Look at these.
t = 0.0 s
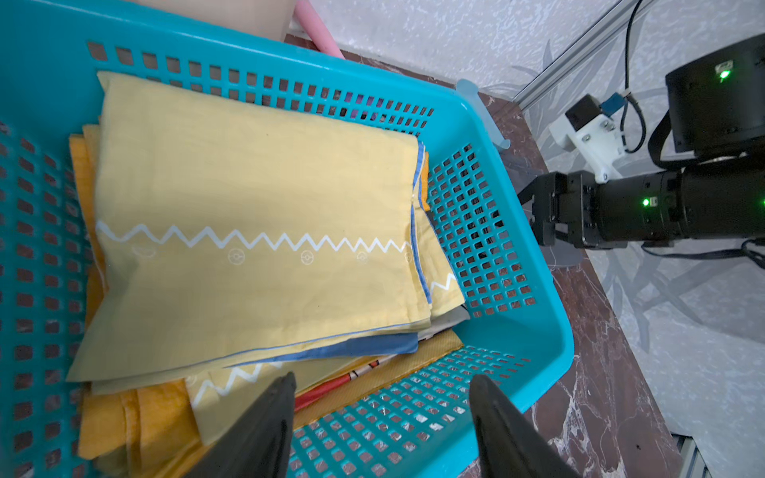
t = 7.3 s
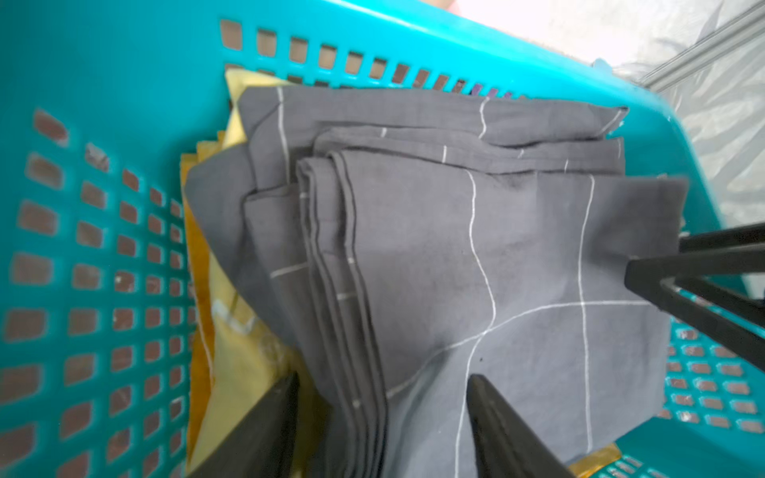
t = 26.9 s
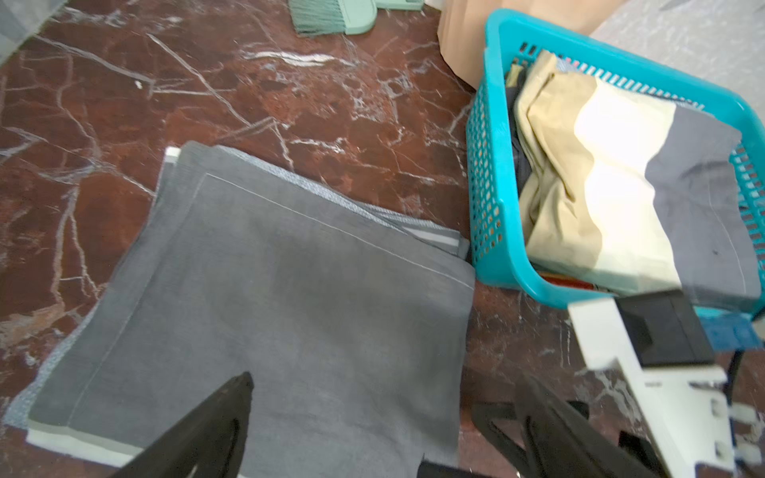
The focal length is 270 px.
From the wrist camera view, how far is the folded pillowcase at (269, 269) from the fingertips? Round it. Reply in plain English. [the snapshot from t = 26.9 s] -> The gap is 0.17 m.
